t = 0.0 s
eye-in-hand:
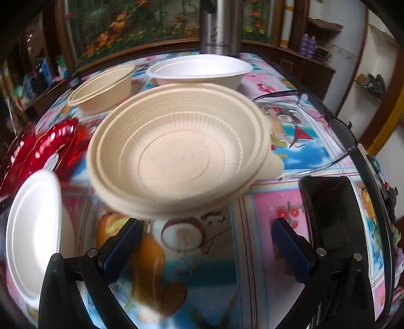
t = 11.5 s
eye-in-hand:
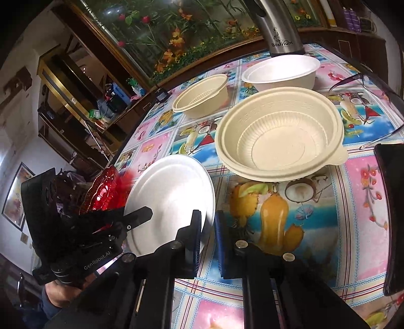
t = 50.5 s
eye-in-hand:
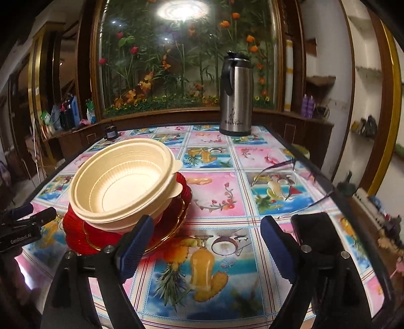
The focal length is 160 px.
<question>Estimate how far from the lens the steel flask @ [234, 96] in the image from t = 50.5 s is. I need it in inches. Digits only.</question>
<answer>18.8</answer>
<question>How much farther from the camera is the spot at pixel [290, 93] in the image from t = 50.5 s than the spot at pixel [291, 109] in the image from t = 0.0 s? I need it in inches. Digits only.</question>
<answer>40.8</answer>
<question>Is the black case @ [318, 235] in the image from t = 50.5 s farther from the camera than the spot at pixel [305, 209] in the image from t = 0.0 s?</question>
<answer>yep</answer>
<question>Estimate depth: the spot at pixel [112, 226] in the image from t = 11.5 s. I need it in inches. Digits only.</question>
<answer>5.5</answer>
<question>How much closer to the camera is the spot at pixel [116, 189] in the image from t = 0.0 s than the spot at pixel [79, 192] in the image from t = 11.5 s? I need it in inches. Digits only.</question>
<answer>89.3</answer>
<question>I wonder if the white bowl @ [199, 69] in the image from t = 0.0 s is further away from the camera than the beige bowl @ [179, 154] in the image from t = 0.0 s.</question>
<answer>yep</answer>
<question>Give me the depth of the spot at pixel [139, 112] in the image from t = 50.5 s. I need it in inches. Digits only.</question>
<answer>50.0</answer>
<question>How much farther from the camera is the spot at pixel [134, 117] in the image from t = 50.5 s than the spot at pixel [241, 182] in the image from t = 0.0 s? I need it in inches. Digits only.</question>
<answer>45.2</answer>
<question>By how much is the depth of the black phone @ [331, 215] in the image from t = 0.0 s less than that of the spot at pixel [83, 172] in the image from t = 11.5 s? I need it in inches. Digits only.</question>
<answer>130.0</answer>
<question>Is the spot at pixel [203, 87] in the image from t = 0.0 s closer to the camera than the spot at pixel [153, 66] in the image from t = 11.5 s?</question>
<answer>yep</answer>
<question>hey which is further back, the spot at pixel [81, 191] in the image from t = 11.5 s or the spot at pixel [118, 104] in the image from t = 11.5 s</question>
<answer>spot at pixel [81, 191] in the image from t = 11.5 s</answer>
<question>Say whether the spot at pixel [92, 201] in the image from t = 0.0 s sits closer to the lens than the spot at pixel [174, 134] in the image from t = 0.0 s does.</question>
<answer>yep</answer>
